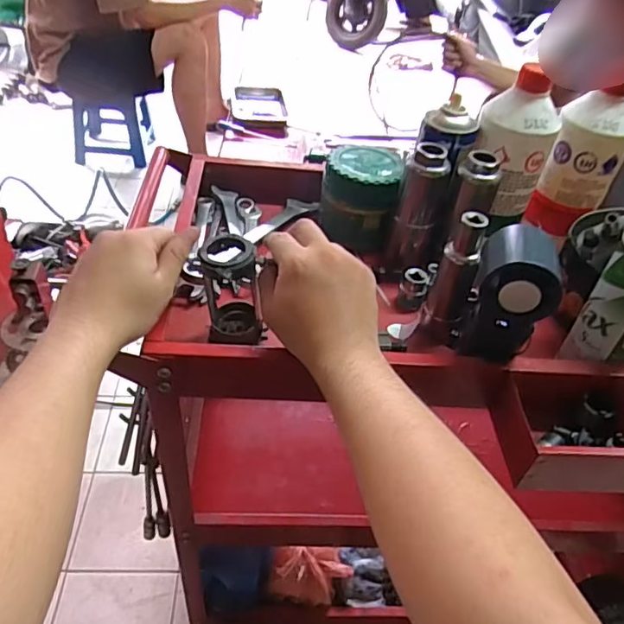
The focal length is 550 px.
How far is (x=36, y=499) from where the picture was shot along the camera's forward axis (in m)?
0.267

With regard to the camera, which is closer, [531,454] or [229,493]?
[531,454]

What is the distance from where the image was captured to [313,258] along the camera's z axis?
0.441 m

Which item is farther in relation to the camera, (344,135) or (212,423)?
(344,135)

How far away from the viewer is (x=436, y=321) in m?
0.579

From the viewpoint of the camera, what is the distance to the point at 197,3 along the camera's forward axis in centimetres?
189.2

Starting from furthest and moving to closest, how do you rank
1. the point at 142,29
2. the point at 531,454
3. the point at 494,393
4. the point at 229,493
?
the point at 142,29 > the point at 229,493 > the point at 494,393 > the point at 531,454

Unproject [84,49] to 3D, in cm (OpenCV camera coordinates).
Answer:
(-80.0, -92.1, 194.2)

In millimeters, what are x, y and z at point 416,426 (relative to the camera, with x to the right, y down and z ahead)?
(63, 69, 334)

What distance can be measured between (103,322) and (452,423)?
0.643 metres

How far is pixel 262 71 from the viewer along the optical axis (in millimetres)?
2616

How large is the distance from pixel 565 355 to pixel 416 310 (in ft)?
0.519

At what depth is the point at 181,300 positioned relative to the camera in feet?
1.946

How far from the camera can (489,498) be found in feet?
0.924

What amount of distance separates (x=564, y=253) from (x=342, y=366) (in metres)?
0.368

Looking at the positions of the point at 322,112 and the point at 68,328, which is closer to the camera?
the point at 68,328

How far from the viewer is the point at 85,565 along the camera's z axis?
3.405 ft

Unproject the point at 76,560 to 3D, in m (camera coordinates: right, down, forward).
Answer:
(-0.447, 0.472, 1.051)

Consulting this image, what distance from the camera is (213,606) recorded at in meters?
0.840

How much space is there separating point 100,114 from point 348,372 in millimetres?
2415

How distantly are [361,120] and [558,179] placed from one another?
181.0cm

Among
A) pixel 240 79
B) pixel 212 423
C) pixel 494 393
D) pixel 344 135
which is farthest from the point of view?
pixel 240 79
